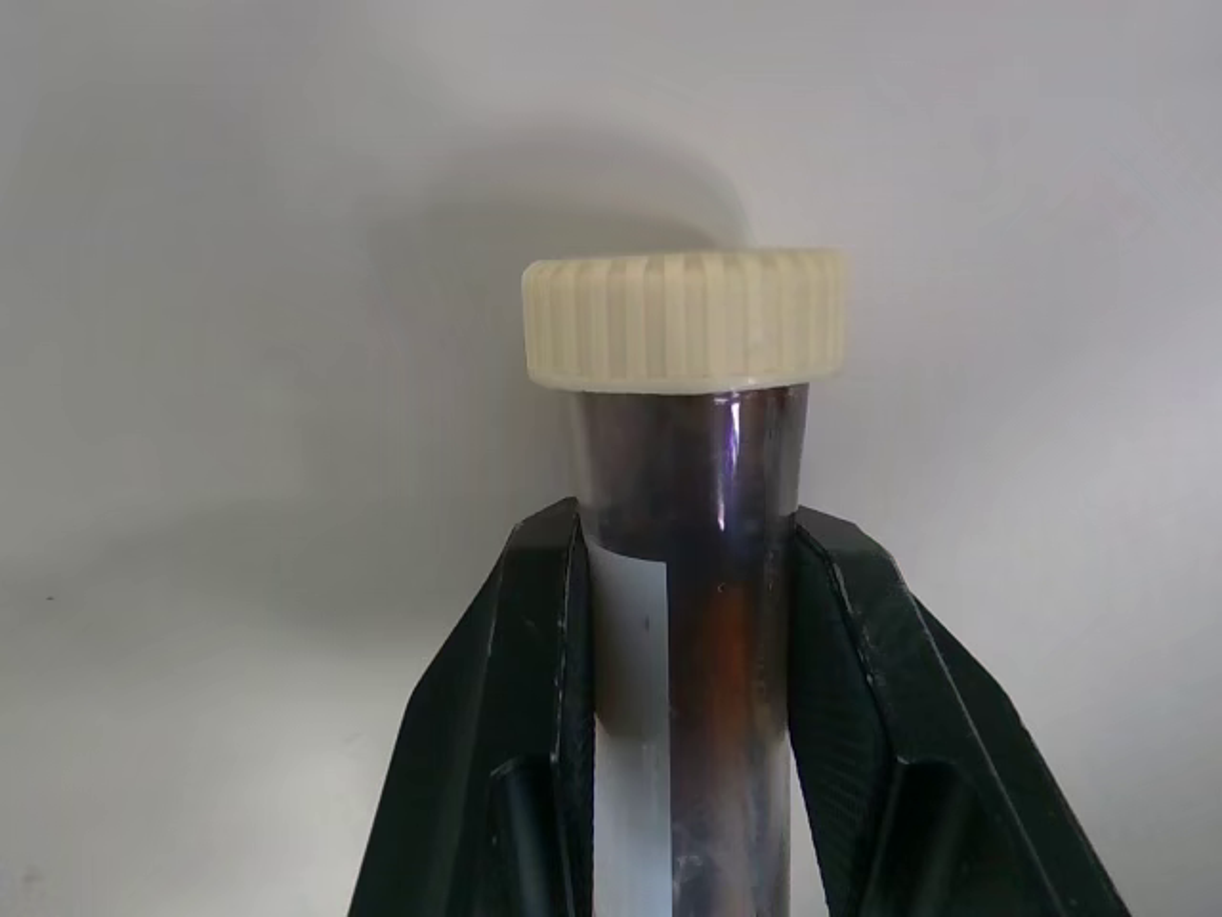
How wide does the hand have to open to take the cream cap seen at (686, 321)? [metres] I'd put it at 0.013 m.
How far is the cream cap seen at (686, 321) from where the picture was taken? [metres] That's 0.068 m.
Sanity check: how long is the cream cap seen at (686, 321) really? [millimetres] 32 mm or so.
